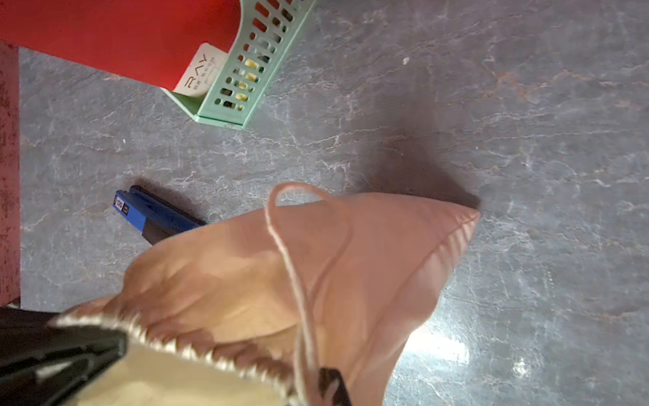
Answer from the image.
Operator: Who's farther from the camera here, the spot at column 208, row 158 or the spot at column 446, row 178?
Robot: the spot at column 208, row 158
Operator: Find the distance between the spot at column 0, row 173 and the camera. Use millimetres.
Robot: 604 mm
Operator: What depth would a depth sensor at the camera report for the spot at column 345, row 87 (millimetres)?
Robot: 382 mm
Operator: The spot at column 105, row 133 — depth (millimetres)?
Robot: 510 mm
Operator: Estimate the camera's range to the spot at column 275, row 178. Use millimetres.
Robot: 420 mm
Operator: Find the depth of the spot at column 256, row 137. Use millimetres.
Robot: 424 mm
